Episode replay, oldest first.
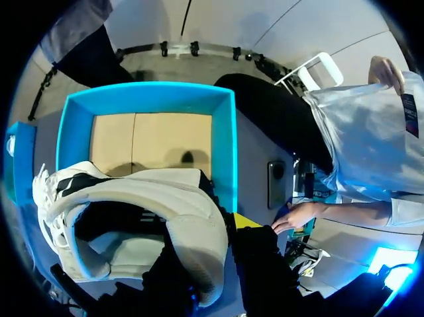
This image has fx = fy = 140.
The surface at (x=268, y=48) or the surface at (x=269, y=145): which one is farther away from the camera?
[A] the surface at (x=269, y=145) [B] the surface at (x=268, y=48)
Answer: B
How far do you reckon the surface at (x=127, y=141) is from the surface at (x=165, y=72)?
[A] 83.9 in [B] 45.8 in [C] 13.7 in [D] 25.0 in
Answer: B
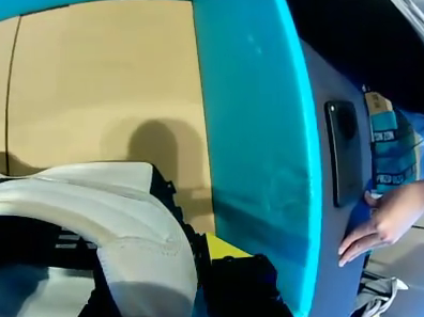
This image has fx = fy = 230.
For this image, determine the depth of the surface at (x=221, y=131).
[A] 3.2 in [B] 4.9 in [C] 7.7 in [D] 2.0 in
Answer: C
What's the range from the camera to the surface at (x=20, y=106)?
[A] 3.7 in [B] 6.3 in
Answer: B
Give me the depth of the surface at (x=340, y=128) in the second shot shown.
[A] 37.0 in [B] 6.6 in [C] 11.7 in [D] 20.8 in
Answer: C
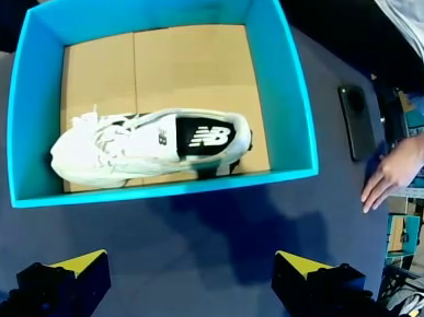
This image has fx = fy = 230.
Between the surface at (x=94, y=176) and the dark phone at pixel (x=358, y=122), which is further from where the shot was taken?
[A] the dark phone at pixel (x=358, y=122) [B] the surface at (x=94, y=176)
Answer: A
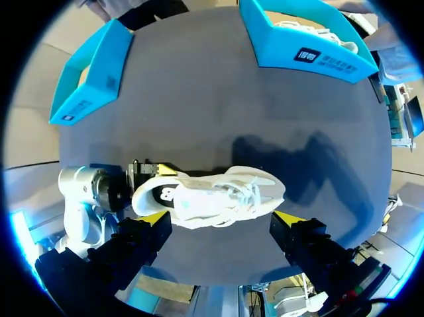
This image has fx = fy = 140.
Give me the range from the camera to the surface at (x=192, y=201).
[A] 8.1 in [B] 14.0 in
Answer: A
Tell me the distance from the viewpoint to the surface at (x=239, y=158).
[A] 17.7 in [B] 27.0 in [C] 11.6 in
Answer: C
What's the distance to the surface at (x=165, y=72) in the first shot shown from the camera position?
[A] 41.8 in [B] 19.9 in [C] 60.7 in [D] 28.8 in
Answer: A
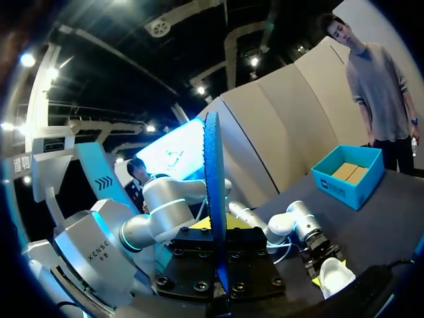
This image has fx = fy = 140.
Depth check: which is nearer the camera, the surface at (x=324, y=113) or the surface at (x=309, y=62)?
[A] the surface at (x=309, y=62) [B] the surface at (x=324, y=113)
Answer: A
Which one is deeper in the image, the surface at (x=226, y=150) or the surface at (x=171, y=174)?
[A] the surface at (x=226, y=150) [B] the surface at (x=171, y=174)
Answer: A
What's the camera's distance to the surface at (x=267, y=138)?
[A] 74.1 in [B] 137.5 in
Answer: A
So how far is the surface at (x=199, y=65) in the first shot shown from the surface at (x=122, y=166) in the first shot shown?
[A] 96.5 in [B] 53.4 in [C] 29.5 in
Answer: B
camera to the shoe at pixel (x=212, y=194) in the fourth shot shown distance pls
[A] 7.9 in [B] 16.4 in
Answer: A
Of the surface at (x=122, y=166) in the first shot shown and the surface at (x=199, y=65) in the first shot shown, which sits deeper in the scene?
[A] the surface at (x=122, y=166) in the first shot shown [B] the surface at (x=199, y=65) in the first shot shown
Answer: B
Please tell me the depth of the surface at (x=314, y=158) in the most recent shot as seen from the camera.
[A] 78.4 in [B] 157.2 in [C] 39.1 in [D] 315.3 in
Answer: A
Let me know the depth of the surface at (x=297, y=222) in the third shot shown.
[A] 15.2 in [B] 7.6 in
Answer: A
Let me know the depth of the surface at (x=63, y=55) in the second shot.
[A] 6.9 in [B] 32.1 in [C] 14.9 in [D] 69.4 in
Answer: A
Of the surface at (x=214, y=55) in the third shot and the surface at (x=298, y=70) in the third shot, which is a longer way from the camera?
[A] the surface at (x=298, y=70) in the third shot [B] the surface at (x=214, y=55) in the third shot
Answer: B
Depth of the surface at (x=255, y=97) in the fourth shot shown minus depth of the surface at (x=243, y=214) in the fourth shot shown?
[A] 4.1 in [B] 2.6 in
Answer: B
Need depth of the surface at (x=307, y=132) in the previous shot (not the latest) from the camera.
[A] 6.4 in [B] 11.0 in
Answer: B
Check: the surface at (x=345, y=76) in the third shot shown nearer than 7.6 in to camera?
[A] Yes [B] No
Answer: B
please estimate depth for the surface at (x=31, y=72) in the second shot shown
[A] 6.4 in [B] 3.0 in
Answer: A
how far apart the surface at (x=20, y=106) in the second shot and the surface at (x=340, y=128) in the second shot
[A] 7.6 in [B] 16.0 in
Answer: B
